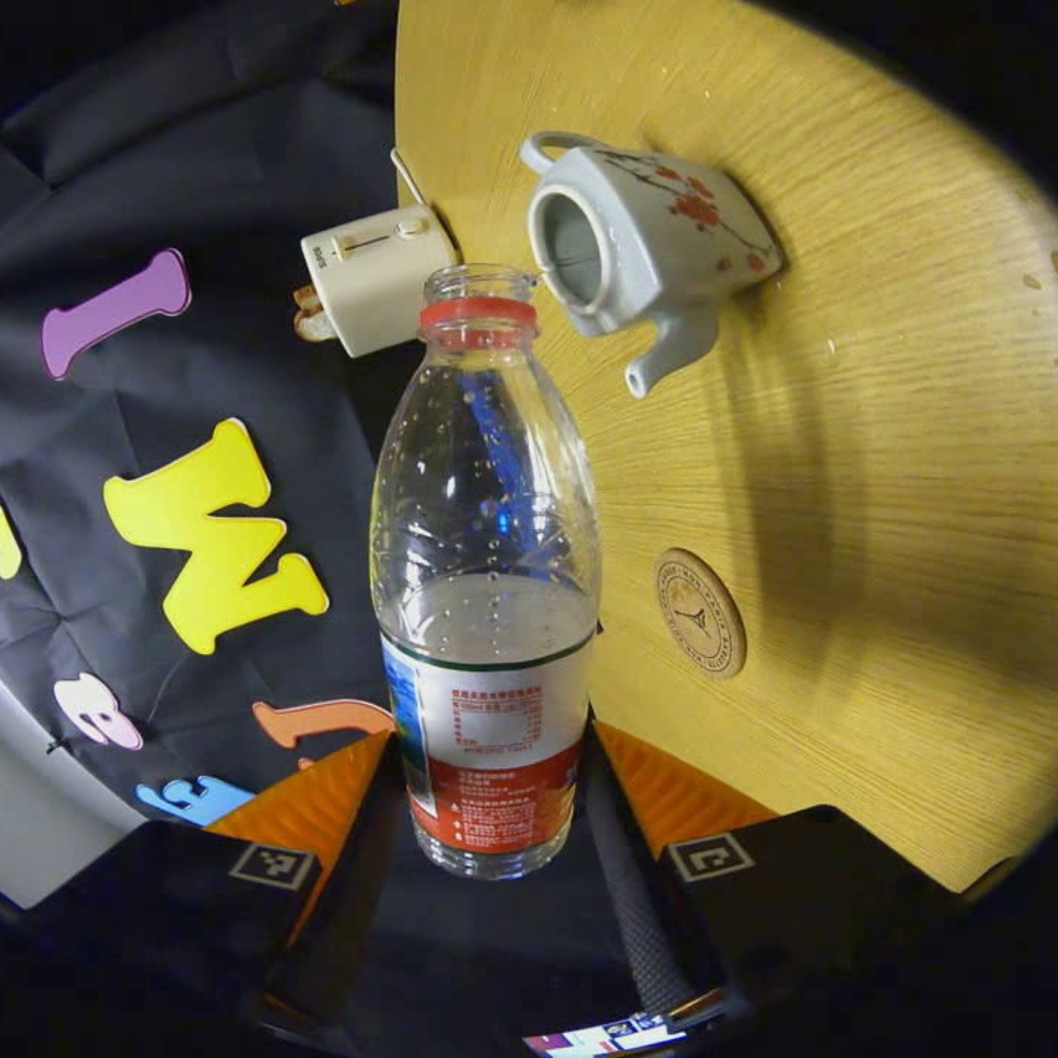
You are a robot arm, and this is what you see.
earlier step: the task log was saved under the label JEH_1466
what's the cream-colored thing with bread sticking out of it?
a small toaster
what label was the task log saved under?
the task log was saved under JEH_1466.
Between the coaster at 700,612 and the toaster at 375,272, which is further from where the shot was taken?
That would be the toaster.
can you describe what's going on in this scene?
a gripper with orange fingers is around an open clear plastic bottle that's partly filled with liquid. behind it there's a pale teapot with red flowers and a round coaster on a wooden surface, plus a small cream toaster. colorful letter cutouts are spread over a black cloth on the left.
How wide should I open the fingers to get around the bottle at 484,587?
I'd say 0.053 meters.
